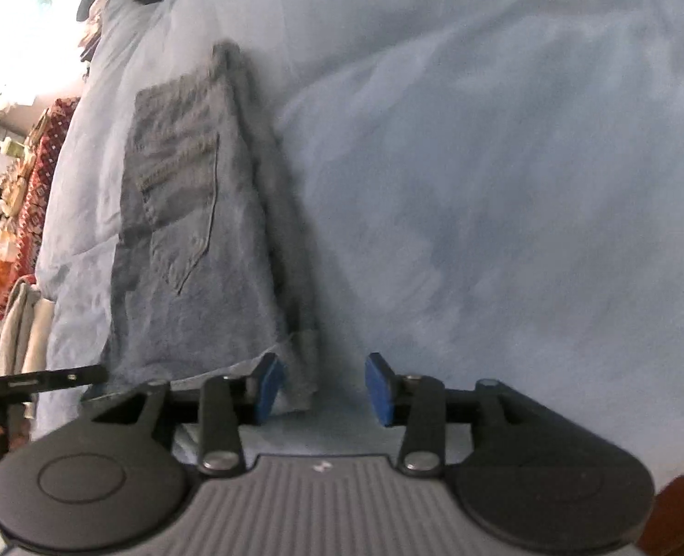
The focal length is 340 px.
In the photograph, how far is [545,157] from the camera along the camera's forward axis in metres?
0.14

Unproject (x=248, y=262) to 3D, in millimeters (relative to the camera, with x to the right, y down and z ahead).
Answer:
(-60, -10, 218)

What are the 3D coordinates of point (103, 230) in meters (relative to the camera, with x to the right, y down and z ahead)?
(-0.355, -0.073, 0.428)

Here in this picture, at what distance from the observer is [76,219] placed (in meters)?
0.50

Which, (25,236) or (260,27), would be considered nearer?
(260,27)

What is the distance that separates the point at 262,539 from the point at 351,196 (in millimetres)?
192

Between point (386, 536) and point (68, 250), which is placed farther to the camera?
point (68, 250)

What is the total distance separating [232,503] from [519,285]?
0.15 m

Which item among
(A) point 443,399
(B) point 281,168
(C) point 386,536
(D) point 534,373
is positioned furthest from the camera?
(B) point 281,168

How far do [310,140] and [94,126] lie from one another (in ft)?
2.15

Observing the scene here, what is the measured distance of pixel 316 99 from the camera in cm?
23.7

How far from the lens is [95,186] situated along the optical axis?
48.7 centimetres

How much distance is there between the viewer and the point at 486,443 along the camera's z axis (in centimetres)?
6.0

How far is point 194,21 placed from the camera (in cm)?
41.5

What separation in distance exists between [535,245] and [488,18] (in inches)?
6.41

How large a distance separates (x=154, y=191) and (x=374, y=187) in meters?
0.21

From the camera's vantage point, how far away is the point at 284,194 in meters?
0.24

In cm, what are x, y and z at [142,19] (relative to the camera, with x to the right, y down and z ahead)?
(-57.7, -77.9, 68.4)

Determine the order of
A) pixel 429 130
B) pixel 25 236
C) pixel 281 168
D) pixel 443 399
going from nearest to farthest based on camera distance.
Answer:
pixel 443 399, pixel 429 130, pixel 281 168, pixel 25 236

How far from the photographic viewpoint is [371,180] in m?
0.20

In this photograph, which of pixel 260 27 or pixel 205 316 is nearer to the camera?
pixel 205 316

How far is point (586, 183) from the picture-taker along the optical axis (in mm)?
132
